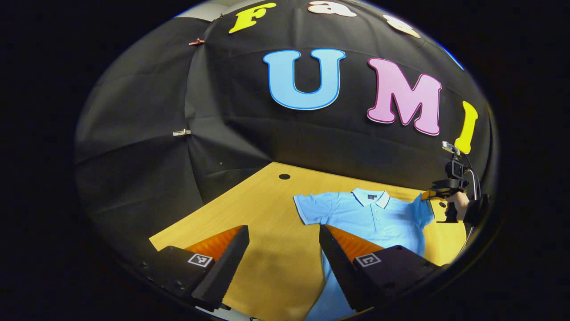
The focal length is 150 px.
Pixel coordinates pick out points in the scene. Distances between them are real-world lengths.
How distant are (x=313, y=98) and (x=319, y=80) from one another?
3.48 inches

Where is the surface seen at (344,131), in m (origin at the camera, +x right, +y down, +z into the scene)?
(0.235, -0.141, 0.508)

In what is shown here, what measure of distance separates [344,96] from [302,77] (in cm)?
17.8

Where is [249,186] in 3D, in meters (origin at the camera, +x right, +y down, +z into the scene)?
(-0.133, 0.100, 0.531)

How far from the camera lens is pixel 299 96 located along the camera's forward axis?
48.9 centimetres

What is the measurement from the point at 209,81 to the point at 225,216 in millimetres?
756

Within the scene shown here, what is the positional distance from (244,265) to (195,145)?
0.69m

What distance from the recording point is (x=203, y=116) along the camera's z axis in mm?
633

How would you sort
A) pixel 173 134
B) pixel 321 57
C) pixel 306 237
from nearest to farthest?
1. pixel 306 237
2. pixel 321 57
3. pixel 173 134

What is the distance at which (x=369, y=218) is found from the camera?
13.96 inches

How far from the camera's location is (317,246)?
0.894 ft

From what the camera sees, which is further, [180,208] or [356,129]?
[180,208]

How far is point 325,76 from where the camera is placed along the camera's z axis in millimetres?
415

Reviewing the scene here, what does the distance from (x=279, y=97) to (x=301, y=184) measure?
1.345ft

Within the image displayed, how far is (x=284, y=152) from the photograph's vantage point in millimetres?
686

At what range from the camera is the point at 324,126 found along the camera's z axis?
20.79 inches

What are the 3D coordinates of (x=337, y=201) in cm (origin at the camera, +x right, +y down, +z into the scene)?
(18.9, 15.4, 46.6)

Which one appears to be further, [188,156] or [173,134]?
[188,156]

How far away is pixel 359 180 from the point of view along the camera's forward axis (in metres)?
0.59

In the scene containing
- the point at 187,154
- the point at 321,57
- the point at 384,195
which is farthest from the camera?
the point at 187,154

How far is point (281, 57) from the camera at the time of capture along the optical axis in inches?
16.89

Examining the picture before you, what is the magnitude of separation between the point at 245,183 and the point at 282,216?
24.2 centimetres

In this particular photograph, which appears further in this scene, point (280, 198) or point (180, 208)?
point (180, 208)
